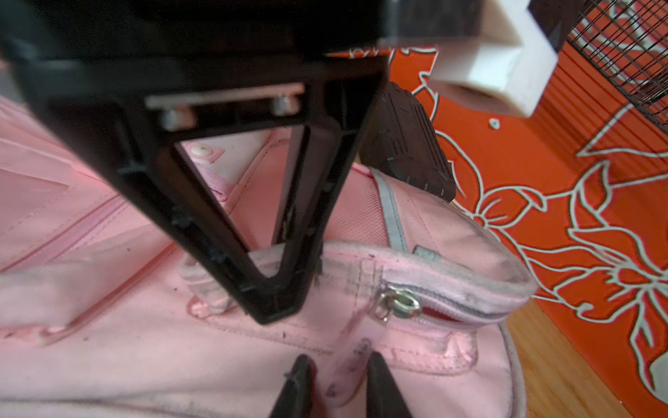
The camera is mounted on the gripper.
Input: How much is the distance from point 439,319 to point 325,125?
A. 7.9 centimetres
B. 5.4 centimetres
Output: A. 7.9 centimetres
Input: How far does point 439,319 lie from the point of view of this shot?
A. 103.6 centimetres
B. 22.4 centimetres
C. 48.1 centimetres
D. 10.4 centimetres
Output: D. 10.4 centimetres
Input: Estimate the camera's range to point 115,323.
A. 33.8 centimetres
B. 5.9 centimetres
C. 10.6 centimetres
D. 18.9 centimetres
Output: C. 10.6 centimetres
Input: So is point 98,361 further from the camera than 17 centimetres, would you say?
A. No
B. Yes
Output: A. No
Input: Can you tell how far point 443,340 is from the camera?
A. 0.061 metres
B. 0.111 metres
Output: B. 0.111 metres
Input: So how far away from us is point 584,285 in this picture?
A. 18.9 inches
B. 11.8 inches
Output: A. 18.9 inches
